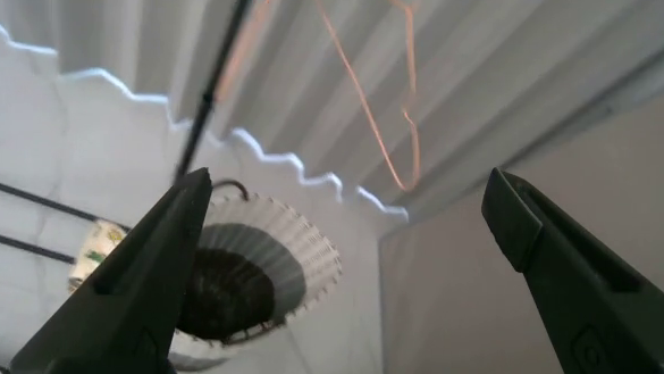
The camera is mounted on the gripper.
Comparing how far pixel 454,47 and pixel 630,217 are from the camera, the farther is pixel 454,47.
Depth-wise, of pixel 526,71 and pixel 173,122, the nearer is pixel 526,71.
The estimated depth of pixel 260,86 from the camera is 4.3 feet.
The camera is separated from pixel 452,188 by 5.2 feet.
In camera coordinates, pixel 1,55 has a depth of 4.0 feet.
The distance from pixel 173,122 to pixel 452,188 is 3.9 feet.
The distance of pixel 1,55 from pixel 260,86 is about 2.9 feet.
